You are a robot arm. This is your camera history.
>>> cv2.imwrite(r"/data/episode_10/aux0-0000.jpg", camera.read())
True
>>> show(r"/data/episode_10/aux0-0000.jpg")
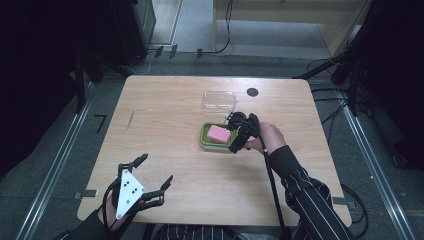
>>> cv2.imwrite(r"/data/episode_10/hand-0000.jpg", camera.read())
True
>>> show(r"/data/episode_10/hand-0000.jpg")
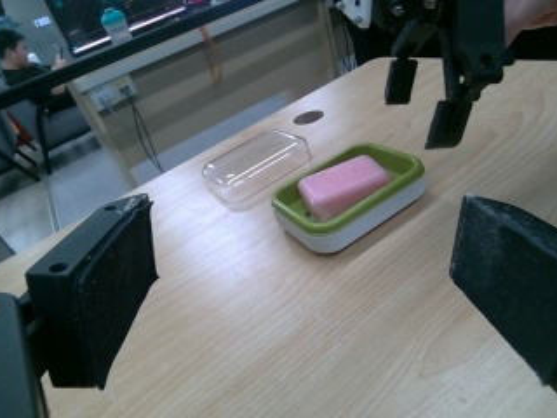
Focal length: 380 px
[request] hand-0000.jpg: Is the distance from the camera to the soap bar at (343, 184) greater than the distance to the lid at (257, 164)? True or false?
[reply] false
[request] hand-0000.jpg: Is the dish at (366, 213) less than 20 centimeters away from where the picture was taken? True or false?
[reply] false
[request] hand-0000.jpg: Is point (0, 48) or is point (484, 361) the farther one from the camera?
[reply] Point (0, 48) sits farther back.
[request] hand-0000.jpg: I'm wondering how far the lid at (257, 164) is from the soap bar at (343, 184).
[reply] Close to 17.8 centimeters.
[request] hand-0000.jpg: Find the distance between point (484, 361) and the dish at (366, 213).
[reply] ~14.0 centimeters
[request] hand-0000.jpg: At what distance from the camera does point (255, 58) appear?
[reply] Approximately 147.4 centimeters.
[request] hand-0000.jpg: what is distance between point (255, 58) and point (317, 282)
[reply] Around 133.9 centimeters, point to point.
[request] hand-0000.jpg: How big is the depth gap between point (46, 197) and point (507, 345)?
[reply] Depth difference is 235.1 centimeters.
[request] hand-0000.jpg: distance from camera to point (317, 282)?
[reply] I'd estimate 31.0 centimeters.
